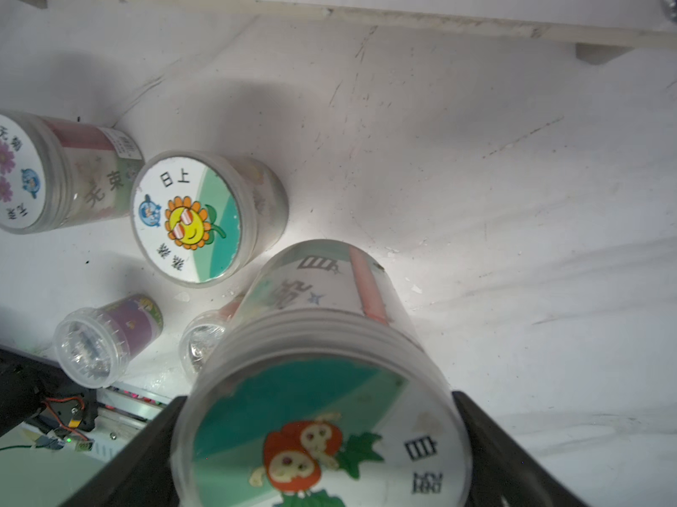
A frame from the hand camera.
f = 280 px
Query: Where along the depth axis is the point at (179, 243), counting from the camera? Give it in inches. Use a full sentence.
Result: The camera is separated from the point at (179, 243) by 7 in.
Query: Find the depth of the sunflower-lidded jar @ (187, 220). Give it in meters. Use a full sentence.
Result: The distance from the camera to the sunflower-lidded jar @ (187, 220) is 0.17 m.
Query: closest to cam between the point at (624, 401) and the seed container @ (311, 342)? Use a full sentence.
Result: Looking at the point at (624, 401) and the seed container @ (311, 342), the camera sits closer to the seed container @ (311, 342).
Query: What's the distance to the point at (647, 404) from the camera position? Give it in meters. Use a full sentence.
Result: Measured from the camera, the point at (647, 404) is 0.25 m away.
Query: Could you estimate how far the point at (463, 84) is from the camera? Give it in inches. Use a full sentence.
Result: The point at (463, 84) has a depth from the camera of 8 in.
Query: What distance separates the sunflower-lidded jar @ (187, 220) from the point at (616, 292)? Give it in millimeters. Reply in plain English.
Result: Straight-line distance, the sunflower-lidded jar @ (187, 220) to the point at (616, 292): 312 mm.
